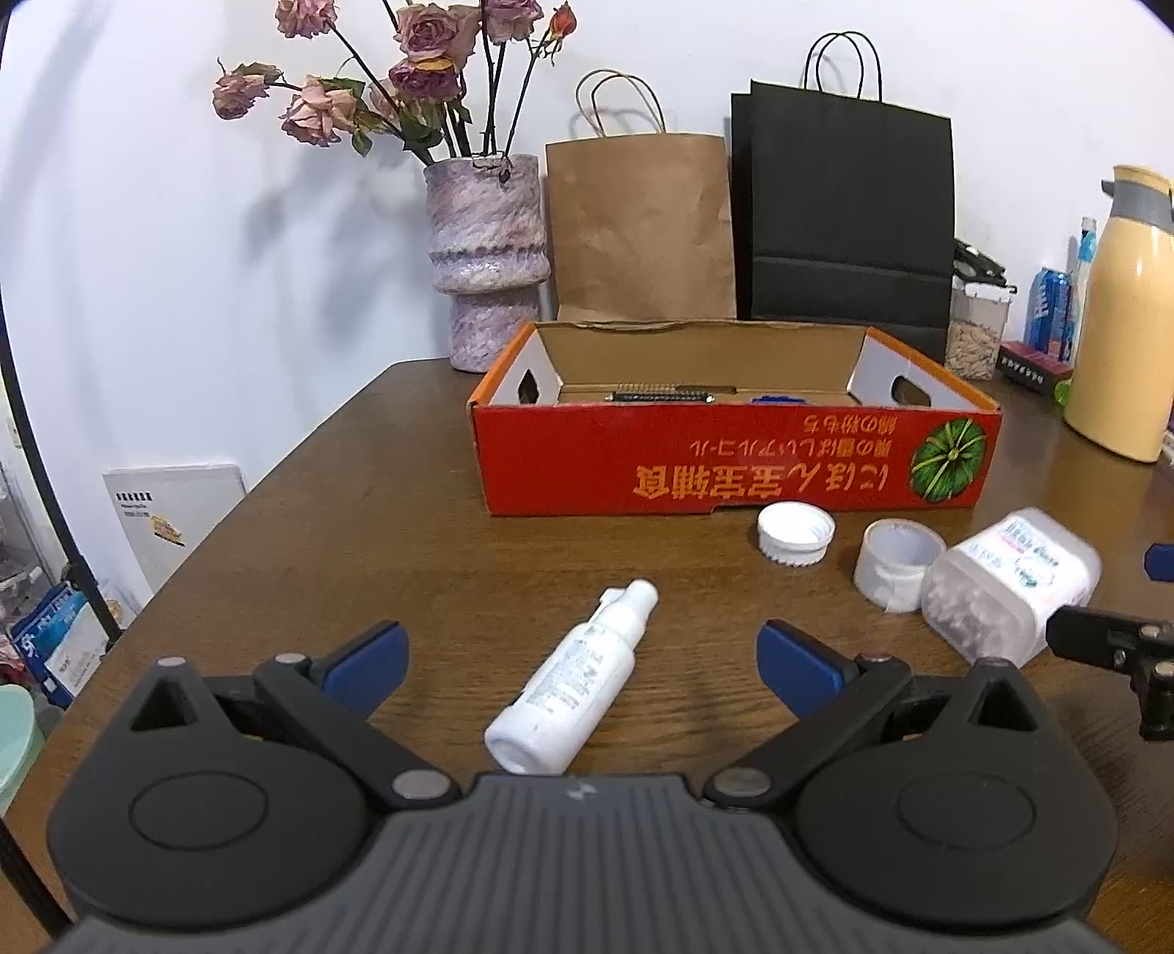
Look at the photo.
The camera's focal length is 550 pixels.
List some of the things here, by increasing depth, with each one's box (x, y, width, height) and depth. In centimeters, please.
- white plastic bottle: [484, 580, 174, 195], 16.6 cm
- clear plastic container: [921, 509, 180, 157], 17.6 cm
- white bottle cap: [591, 580, 68, 70], 21.2 cm
- roll of clear tape: [854, 519, 93, 94], 24.5 cm
- white bottle cap: [757, 501, 78, 66], 26.3 cm
- red cardboard box: [469, 321, 533, 194], 28.0 cm
- dried pink rose: [281, 76, 76, 71], 36.1 cm
- dried pink rose: [389, 58, 71, 44], 37.3 cm
- dried pink rose: [212, 73, 56, 47], 37.8 cm
- black paper bag: [732, 57, 223, 303], 47.8 cm
- marbled ceramic vase: [424, 155, 126, 217], 50.8 cm
- clear plastic container: [945, 280, 68, 100], 51.5 cm
- brown paper bag: [547, 70, 189, 251], 55.0 cm

